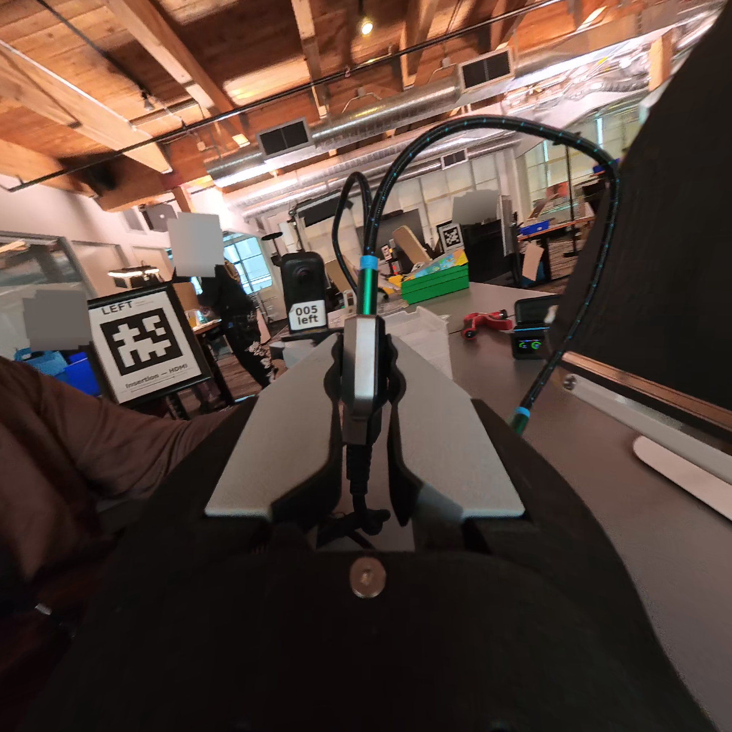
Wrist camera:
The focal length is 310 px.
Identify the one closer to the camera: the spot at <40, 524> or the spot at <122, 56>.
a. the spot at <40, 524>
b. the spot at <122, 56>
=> a
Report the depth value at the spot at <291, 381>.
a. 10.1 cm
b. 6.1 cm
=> a
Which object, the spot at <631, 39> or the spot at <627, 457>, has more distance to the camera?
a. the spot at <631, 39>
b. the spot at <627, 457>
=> a
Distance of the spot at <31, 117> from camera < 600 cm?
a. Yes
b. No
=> a
